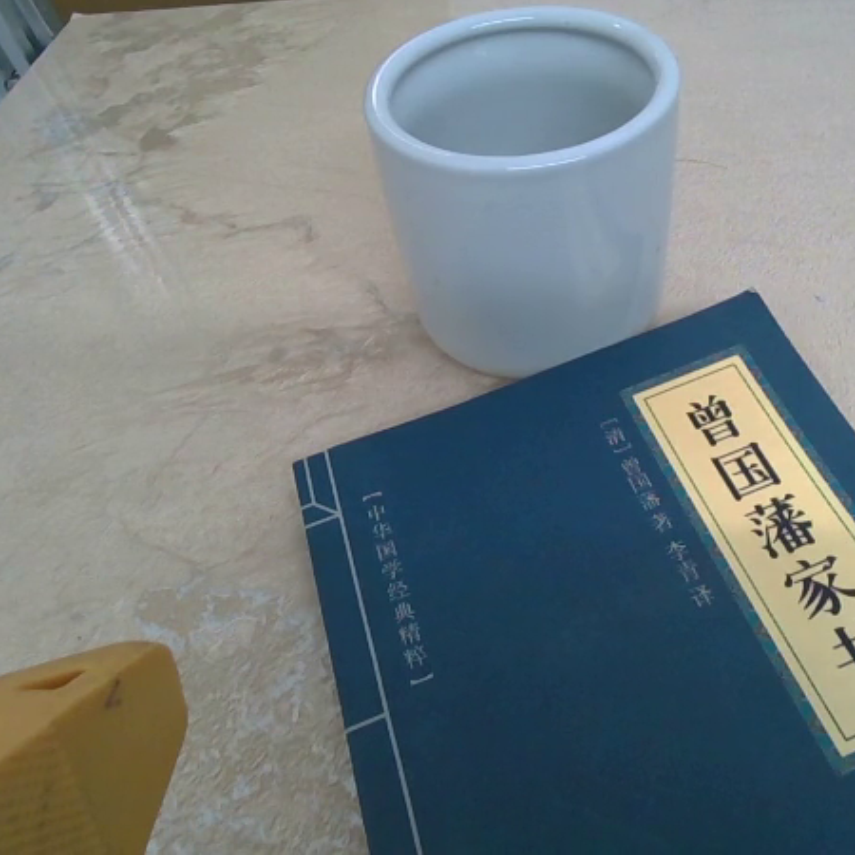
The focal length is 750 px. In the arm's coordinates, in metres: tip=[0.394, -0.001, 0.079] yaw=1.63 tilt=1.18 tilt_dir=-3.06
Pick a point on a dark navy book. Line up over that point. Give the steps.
Dark navy book: pixel (597, 648)
Going straight down, the gripper lands at: (568, 791)
Offset right in the image ≈ 0.007 m
Offset up in the image ≈ 0.027 m
Image right, in the arm's axes = (cos(yaw), sin(yaw)) = (cos(1.63), sin(1.63)) = (-0.059, 0.998)
Image up, in the arm's axes = (-sin(yaw), cos(yaw)) = (-0.998, -0.059)
Move = offset right * image right + offset up * image up = 0.007 * (-0.059, 0.998) + 0.027 * (-0.998, -0.059) = (-0.027, 0.005) m
Goal = tip + move = (0.394, -0.001) + (-0.027, 0.005) = (0.367, 0.004) m
Distance to move = sqrt((-0.027)^2 + 0.005^2) = 0.027 m
Lined up already (within 0.02 m)? 0.027 >= 0.02, so no
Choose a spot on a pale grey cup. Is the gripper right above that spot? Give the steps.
Pale grey cup: pixel (523, 183)
Going straight down, the gripper lands at: (568, 791)
Offset right in the image ≈ -0.006 m
Offset up in the image ≈ 0.104 m
Image right, in the arm's axes = (cos(yaw), sin(yaw)) = (cos(1.63), sin(1.63)) = (-0.059, 0.998)
Image up, in the arm's axes = (-sin(yaw), cos(yaw)) = (-0.998, -0.059)
Move = offset right * image right + offset up * image up = -0.006 * (-0.059, 0.998) + 0.104 * (-0.998, -0.059) = (-0.103, -0.012) m
Goal = tip + move = (0.394, -0.001) + (-0.103, -0.012) = (0.291, -0.013) m
Distance to move = sqrt((-0.103)^2 + (-0.012)^2) = 0.104 m
Lined up (within 0.02 m)? 0.104 >= 0.02, so no
